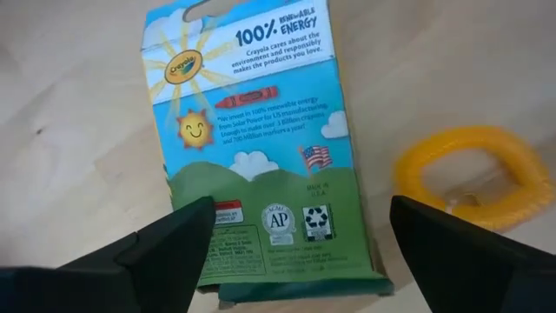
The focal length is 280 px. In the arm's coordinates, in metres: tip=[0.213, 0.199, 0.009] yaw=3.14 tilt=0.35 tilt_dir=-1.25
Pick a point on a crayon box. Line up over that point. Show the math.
Crayon box: at (260, 138)
Going straight down, the gripper lands at: (305, 208)
Gap right in the image ≈ -0.017 m
Gap up in the image ≈ 0.027 m
Image right, in the arm's axes = (cos(yaw), sin(yaw)) = (cos(3.14), sin(3.14)) = (-1.000, 0.002)
Image up, in the arm's axes = (-sin(yaw), cos(yaw)) = (-0.002, -1.000)
Move = gap right * image right + gap up * image up = -0.017 * (-1.000, 0.002) + 0.027 * (-0.002, -1.000) = (0.017, -0.027) m
New position = tip + move = (0.213, 0.199) + (0.017, -0.027) = (0.230, 0.172) m
Distance to move = sqrt(0.017^2 + (-0.027)^2) = 0.032 m
Lined up before the move (within 0.02 m)? 0.032 >= 0.02, so no
